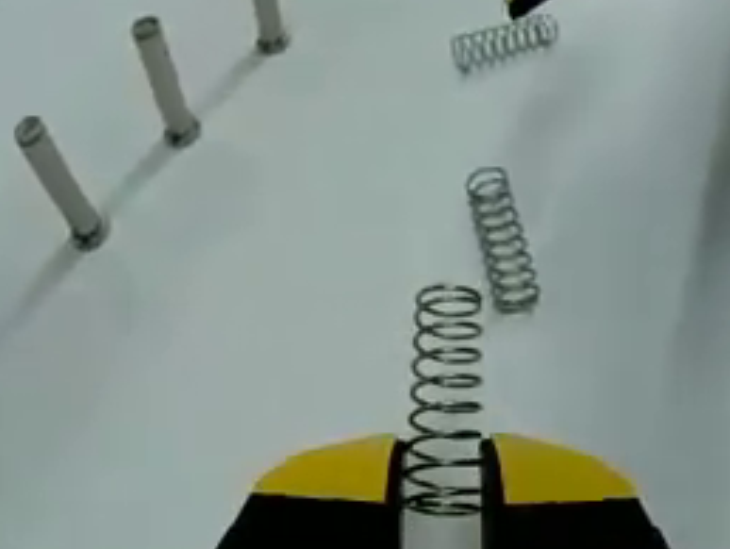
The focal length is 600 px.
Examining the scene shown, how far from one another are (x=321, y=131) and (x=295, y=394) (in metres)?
0.11

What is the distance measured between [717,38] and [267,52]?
0.24 m

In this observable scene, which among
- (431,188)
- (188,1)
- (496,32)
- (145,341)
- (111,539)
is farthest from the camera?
(188,1)

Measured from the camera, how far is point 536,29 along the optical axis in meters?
0.26

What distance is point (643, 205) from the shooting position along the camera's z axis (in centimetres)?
20.8

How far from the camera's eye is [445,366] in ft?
0.60

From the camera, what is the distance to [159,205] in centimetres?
23.0

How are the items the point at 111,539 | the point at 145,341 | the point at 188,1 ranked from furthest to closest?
1. the point at 188,1
2. the point at 145,341
3. the point at 111,539

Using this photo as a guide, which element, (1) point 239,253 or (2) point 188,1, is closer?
(1) point 239,253

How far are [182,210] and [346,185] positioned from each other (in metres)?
0.07

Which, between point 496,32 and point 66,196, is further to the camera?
point 496,32

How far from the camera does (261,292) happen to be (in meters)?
0.20

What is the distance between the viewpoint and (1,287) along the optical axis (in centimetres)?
21.5

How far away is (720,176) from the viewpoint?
21.0 centimetres

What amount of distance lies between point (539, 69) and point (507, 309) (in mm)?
127

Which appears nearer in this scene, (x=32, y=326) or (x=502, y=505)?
(x=502, y=505)

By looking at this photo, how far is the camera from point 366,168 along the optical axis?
23.1cm

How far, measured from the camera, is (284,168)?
0.23 metres

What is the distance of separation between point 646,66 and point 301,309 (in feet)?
0.65

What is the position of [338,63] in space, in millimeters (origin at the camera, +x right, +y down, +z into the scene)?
(-14, -98, 268)

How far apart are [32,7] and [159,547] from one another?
356mm

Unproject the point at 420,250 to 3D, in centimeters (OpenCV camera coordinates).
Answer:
(1.9, -0.8, 20.8)

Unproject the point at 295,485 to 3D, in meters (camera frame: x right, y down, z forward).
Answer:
(-0.012, 0.034, 0.091)
